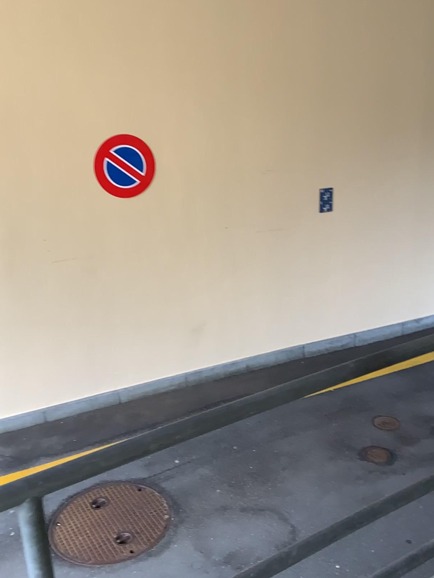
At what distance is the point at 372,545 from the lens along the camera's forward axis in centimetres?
328

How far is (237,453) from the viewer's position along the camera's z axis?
165 inches

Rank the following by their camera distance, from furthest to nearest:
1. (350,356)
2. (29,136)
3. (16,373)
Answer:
(16,373) → (29,136) → (350,356)

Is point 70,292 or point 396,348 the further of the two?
point 70,292

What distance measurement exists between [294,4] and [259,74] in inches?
25.7

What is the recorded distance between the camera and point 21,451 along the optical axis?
4440 millimetres

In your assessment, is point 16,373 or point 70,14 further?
point 16,373

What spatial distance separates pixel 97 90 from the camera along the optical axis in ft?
14.1

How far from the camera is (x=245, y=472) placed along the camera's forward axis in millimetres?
4002

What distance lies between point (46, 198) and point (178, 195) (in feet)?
3.54

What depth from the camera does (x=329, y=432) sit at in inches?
173

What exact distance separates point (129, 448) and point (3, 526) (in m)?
3.01

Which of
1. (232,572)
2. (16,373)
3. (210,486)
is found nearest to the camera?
(232,572)

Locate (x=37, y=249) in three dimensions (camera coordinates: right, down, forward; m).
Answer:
(-1.39, -0.31, 4.44)

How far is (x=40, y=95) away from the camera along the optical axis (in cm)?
414

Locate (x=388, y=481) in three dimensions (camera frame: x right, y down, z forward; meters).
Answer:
(1.12, 1.25, 3.76)

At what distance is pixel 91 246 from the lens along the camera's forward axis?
461 cm

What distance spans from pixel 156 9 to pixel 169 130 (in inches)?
35.5

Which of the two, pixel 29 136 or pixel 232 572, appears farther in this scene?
pixel 29 136

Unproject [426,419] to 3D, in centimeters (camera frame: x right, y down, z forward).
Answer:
(164, 102, 451)

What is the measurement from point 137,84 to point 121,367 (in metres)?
2.36

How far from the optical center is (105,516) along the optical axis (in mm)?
3668

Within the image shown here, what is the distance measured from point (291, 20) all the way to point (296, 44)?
198mm
